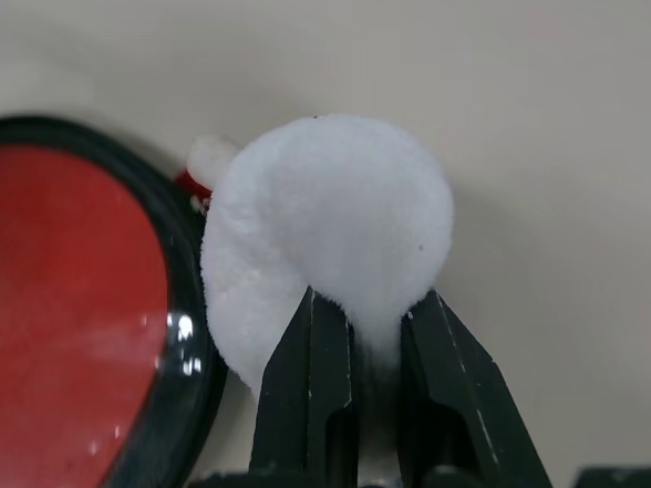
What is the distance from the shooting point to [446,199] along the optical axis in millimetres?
78

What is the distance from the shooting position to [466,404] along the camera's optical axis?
6.2 centimetres

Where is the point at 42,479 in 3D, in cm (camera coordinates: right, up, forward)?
(-9.1, -7.6, 13.7)

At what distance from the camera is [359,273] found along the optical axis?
7.3 centimetres

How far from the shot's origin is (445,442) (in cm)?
6.3

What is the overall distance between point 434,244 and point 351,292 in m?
0.016

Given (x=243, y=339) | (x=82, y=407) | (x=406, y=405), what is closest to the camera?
(x=406, y=405)

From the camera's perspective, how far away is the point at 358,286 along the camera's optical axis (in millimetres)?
73

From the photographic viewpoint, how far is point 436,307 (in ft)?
0.242

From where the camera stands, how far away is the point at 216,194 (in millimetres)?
99

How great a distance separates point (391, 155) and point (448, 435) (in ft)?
0.148

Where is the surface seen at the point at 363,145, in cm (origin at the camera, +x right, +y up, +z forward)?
(0.7, 1.7, 7.6)

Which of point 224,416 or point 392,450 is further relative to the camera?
point 224,416

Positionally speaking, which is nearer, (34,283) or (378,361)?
(378,361)

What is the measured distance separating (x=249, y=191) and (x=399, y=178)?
0.104 ft

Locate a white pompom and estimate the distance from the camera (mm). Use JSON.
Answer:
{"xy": [337, 237], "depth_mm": 75}

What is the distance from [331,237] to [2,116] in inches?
6.96

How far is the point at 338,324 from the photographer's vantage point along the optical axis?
0.069 meters
